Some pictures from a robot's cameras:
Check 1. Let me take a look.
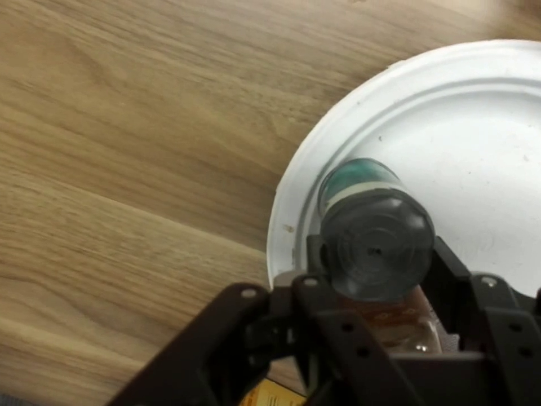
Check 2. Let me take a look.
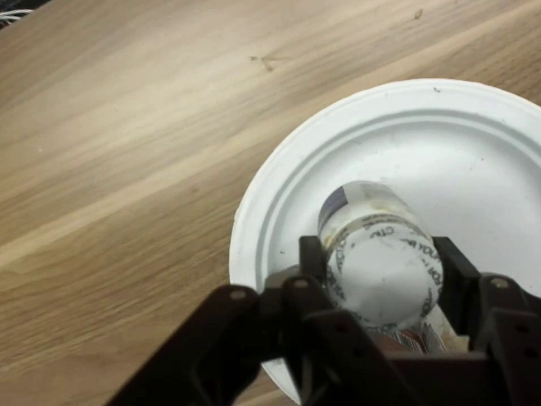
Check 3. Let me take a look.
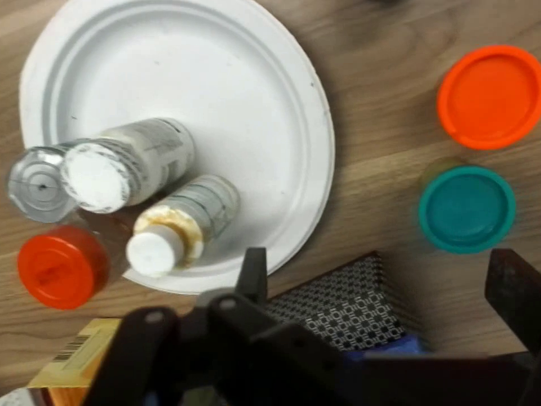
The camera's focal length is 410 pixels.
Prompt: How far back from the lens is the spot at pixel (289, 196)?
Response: 28.9 cm

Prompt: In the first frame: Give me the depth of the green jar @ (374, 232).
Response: 14.7 cm

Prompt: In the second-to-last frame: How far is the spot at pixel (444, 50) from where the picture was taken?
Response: 22.7 cm

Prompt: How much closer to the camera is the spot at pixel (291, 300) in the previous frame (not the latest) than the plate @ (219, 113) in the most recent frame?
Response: 17.0 cm

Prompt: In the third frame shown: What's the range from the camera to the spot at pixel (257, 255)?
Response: 14.8 cm

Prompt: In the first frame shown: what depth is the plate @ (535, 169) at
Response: 20.7 cm

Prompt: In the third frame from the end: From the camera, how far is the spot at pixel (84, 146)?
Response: 23.6 cm

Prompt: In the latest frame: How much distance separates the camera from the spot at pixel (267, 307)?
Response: 31.2 cm

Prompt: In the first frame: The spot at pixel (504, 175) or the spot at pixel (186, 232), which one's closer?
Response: the spot at pixel (504, 175)

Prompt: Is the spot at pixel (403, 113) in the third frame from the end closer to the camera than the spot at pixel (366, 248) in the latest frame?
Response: yes

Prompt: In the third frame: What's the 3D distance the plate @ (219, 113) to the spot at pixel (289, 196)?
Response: 7.4 cm

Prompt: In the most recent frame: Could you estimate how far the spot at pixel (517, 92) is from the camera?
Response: 19.9 cm

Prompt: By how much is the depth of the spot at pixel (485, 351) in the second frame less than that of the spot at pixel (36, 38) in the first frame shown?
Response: 12.1 cm

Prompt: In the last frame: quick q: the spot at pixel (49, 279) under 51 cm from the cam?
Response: yes

